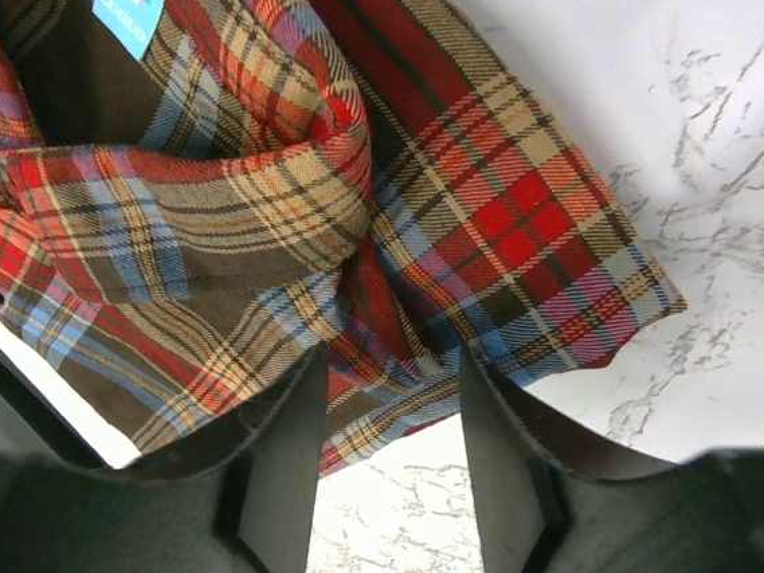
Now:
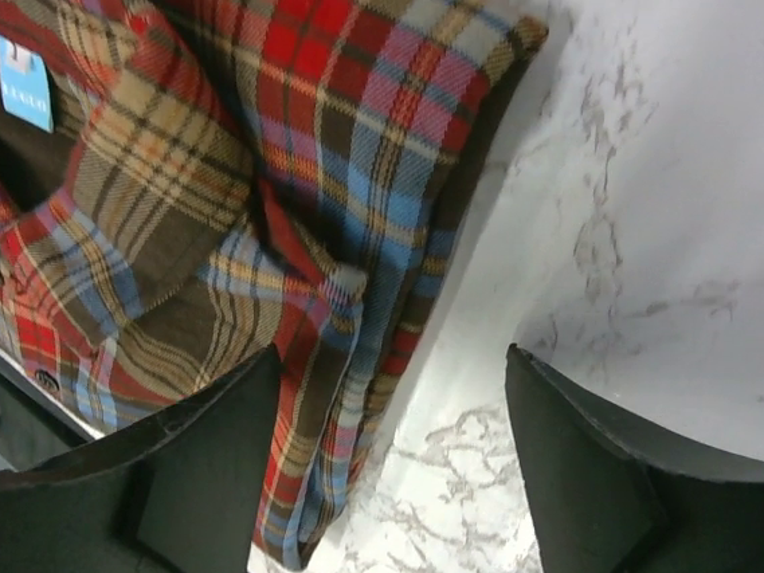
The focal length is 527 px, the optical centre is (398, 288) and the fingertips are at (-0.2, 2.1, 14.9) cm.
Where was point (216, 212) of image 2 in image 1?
[318, 260]
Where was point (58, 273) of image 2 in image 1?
[89, 227]
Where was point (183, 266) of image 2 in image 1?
[255, 281]
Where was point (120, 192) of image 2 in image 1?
[233, 218]
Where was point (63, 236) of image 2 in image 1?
[103, 191]
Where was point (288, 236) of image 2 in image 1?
[385, 307]
